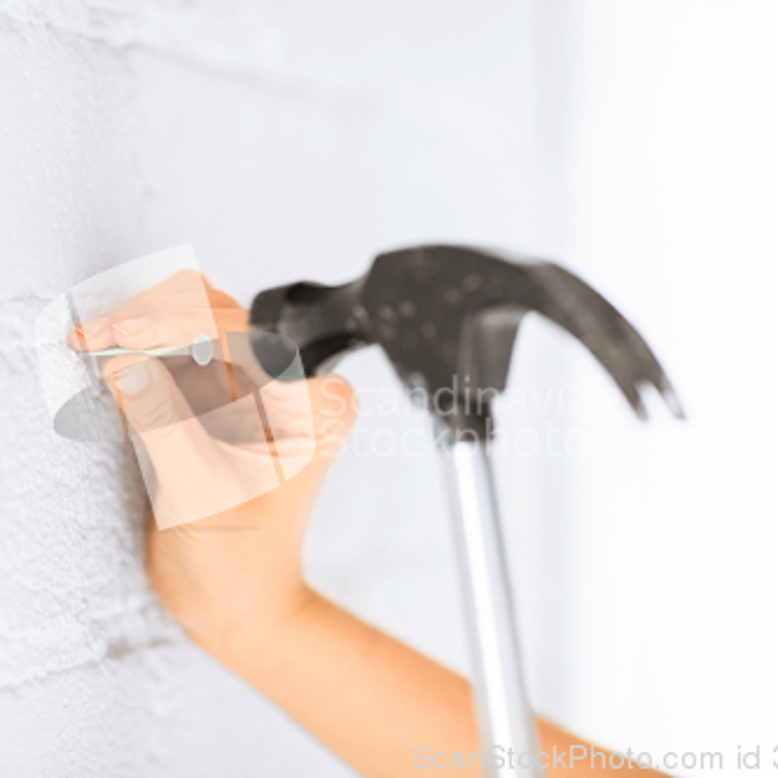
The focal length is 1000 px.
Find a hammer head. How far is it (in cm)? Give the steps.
Location: (456, 325)
Edges: (251, 311), (648, 349)
Size in the image = √((648 - 251)² + (349 - 311)²) = 399 px
Actual size ≈ 12.1 cm
Distance = focal length · actual size / size in the image = 1000 · 12.1 / 399 = 30.3 cm
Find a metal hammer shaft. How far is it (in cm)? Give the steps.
Location: (489, 617)
Edges: (463, 440), (515, 776)
Size in the image = √((515 - 463)² + (776 - 440)²) = 340 px
Actual size ≈ 11.4 cm
Distance = focal length · actual size / size in the image = 1000 · 11.4 / 340 = 33.5 cm
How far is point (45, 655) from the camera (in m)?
0.323
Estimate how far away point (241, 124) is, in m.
0.407
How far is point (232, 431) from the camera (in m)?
0.353
